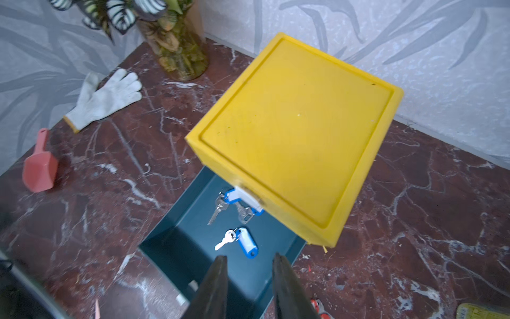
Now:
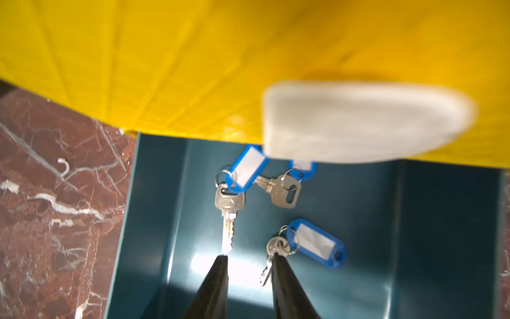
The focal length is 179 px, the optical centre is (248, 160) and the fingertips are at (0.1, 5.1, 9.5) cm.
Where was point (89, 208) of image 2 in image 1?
[153, 198]
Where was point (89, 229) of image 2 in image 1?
[149, 211]
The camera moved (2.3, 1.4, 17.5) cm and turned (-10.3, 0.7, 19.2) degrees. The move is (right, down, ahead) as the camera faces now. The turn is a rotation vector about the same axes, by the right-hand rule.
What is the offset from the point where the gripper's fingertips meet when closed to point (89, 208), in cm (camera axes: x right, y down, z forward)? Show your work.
Match in image 1: (153, 198)
Lens distortion: small
Corrected for the turn = (153, 198) rotated by (10.3, -0.7, -19.2) degrees = (166, 194)
Parallax in x = 166 - 89 = 77 px
Pixels from centre = 166 - 248 = -82 px
Depth = (focal length * move right - pixels from centre * move ahead) / parallax = (179 * 2.3 - (-82) * 17.5) / 77 = (411.7 - (-1435)) / 77 = 1846.7 / 77 = 24.0 cm
Right of the camera: about -21.3 cm
Down from the camera: about 5.9 cm
From the fingertips = (right, down, depth) - fingertips = (-21.3, 5.9, 24.0) - (0.1, 5.1, 9.5) = (-21.4, 0.8, 14.5) cm
Is that point where the fingertips would close? no
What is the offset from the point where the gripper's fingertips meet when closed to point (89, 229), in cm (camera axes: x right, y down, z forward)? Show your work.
Match in image 1: (149, 211)
Lens distortion: small
Corrected for the turn = (149, 211) rotated by (10.3, -0.7, -19.2) degrees = (167, 207)
Parallax in x = 167 - 89 = 78 px
Pixels from centre = 167 - 248 = -81 px
Depth = (focal length * move right - pixels from centre * move ahead) / parallax = (179 * 2.3 - (-81) * 17.5) / 78 = (411.7 - (-1417.5)) / 78 = 1829.2 / 78 = 23.5 cm
Right of the camera: about -21.0 cm
Down from the camera: about 8.5 cm
From the fingertips = (right, down, depth) - fingertips = (-21.0, 8.5, 23.5) - (0.1, 5.1, 9.5) = (-21.1, 3.4, 14.0) cm
Is that point where the fingertips would close? no
